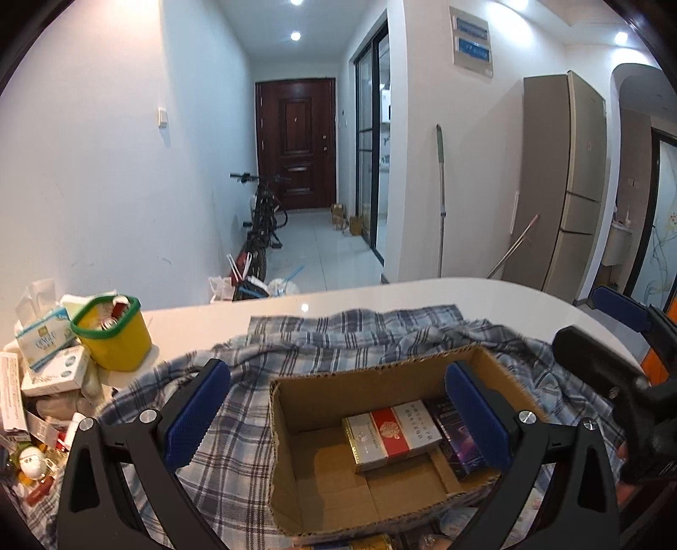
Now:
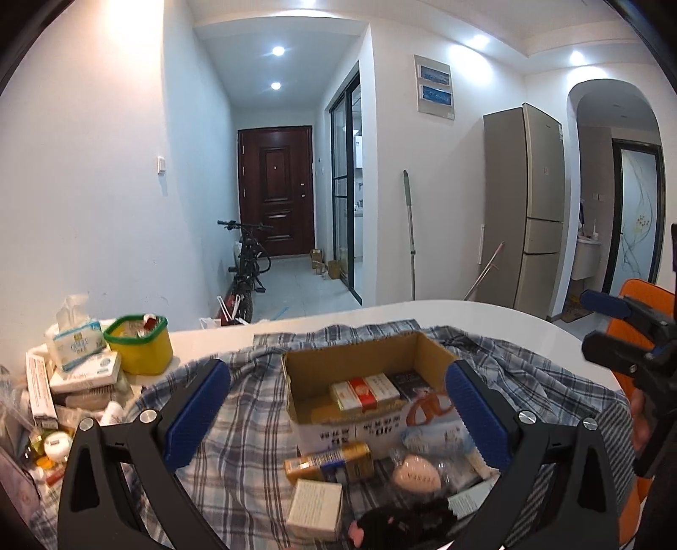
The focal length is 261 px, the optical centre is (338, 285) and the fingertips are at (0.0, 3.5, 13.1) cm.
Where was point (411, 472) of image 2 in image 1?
out of view
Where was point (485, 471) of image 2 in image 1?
out of view
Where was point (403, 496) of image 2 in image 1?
out of view
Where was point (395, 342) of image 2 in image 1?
[445, 362]
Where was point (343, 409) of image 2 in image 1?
[360, 462]
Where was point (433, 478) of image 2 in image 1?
out of view
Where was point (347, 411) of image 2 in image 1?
[365, 466]
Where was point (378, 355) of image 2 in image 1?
[416, 378]
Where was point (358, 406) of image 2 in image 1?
[382, 457]
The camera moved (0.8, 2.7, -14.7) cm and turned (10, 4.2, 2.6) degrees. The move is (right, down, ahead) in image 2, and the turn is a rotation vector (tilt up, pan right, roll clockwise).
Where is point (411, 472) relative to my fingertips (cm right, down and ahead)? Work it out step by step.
In image 1: out of view, so can't triangulate
Depth by eye: about 20.3 cm
Right of the camera: about 7.3 cm
Down from the camera: about 18.6 cm
From the fingertips = (right, down, depth) - fingertips = (7.3, 18.6, 20.3) - (0.0, 3.5, 13.1) = (7.3, 15.1, 7.2) cm
Between the fingers? no
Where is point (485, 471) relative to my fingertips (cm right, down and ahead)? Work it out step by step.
In image 1: out of view, so can't triangulate
Depth by eye: about 19.0 cm
Right of the camera: about 15.6 cm
Down from the camera: about 19.7 cm
From the fingertips = (right, down, depth) - fingertips = (15.6, 19.7, 19.0) - (0.0, 3.5, 13.1) = (15.6, 16.2, 5.9) cm
Between the fingers? no
